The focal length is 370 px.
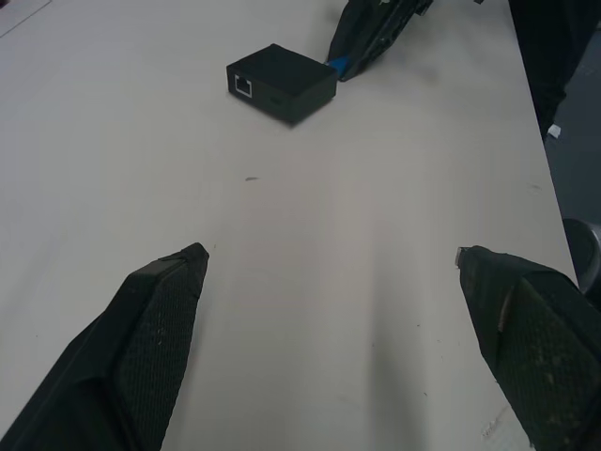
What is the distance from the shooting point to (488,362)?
0.278 feet

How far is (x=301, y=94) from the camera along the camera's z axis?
21.5cm

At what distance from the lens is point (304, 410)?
130 millimetres

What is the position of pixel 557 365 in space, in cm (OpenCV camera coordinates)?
(4.4, 2.4, 6.3)

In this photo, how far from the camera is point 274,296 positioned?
0.510 ft

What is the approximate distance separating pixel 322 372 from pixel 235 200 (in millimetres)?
93

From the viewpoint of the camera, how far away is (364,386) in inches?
5.36

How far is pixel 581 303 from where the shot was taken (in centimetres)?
6.5

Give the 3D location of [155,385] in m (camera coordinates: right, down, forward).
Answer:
(-0.027, 0.030, 0.069)

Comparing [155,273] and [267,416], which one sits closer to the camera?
[155,273]

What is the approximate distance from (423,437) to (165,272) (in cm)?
10.7

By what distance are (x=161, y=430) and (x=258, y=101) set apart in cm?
19.7

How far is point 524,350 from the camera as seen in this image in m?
0.072

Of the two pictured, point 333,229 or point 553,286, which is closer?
point 553,286

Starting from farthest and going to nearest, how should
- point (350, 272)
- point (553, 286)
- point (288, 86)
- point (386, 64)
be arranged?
point (386, 64)
point (288, 86)
point (350, 272)
point (553, 286)

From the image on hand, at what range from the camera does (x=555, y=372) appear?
2.50 inches

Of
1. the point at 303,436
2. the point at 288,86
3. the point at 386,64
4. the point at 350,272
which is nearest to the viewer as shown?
the point at 303,436

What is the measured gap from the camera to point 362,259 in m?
0.169

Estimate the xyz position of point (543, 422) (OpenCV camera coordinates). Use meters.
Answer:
(0.044, 0.035, 0.067)

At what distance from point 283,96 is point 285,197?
0.066 metres

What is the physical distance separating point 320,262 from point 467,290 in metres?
0.081

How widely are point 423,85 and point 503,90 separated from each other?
59mm

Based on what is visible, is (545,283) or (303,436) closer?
(545,283)
